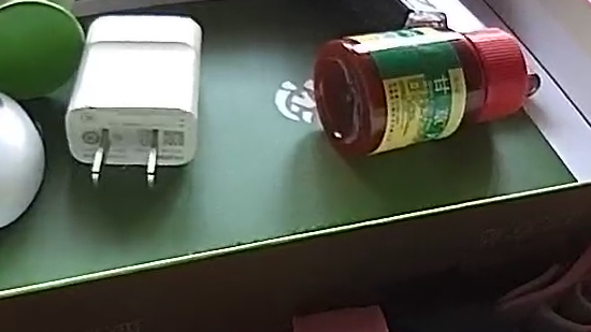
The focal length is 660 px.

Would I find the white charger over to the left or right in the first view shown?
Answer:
left
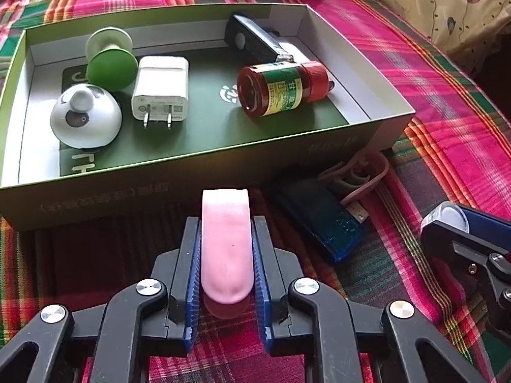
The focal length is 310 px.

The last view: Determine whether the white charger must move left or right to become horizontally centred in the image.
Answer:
right
